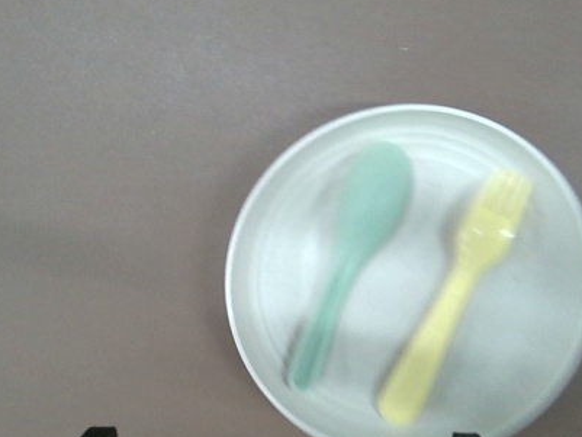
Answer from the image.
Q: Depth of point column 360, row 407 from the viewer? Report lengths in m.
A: about 0.336 m
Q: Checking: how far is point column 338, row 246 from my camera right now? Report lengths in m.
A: about 0.324 m
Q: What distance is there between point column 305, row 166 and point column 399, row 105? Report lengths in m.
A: about 0.062 m
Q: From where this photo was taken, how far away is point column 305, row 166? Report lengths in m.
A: about 0.323 m
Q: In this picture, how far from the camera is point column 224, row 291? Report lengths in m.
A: about 0.341 m
